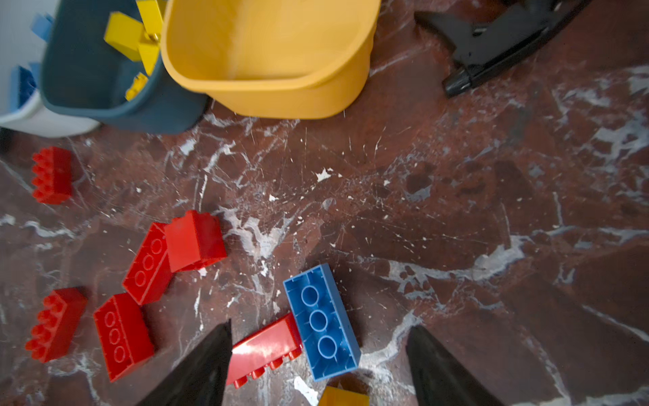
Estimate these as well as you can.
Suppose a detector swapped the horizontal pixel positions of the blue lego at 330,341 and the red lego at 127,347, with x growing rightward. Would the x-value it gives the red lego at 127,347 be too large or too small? Too large.
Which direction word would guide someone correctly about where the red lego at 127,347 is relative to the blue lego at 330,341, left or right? Left.
